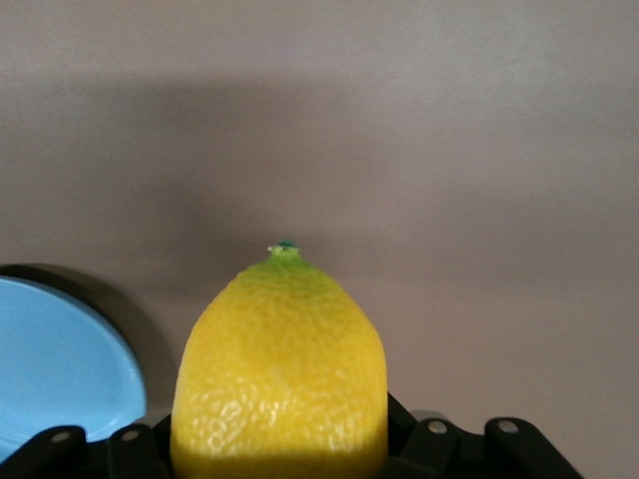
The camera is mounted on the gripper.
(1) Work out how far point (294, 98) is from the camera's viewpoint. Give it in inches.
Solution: approx. 9.6 in
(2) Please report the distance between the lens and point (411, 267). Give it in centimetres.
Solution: approx. 28.8 cm
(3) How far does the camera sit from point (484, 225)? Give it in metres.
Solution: approx. 0.275 m
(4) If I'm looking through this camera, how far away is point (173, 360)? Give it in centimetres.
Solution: approx. 32.0 cm
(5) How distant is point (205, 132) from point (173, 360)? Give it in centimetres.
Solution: approx. 19.0 cm
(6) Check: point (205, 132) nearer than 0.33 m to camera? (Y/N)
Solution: Y
